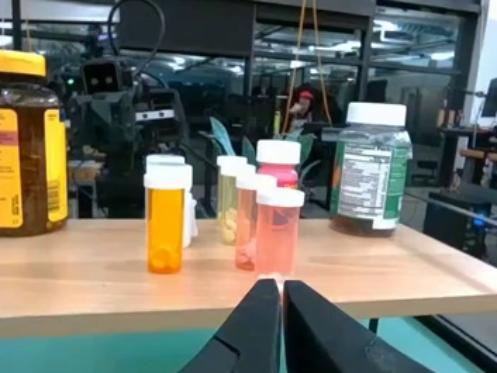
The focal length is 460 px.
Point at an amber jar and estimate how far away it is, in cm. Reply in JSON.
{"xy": [16, 149], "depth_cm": 32.0}
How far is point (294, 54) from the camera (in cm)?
371.4
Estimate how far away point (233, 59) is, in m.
3.684
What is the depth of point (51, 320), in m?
0.223
